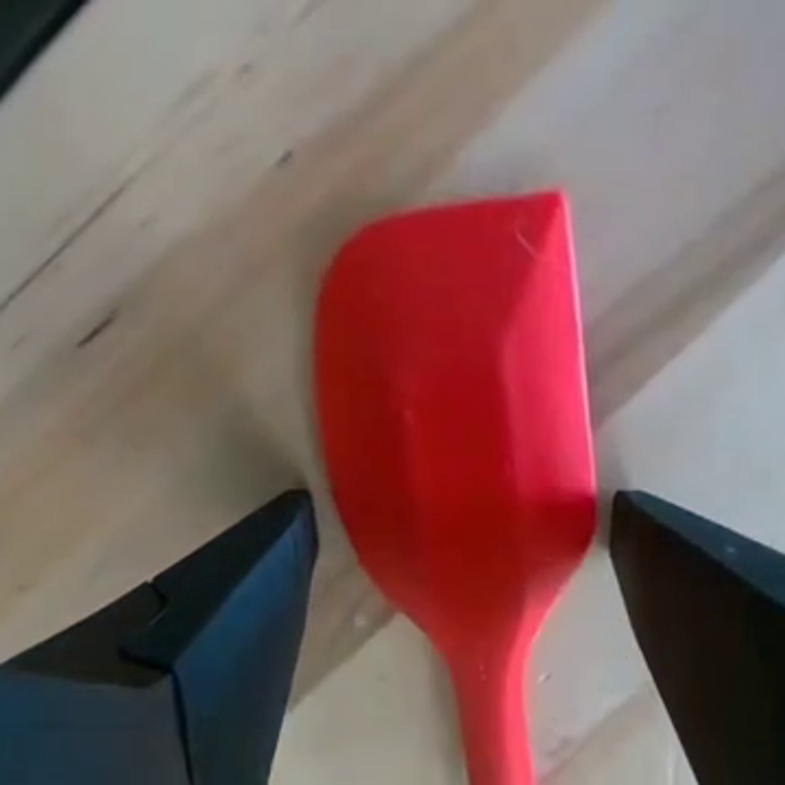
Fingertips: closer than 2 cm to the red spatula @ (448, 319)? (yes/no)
no
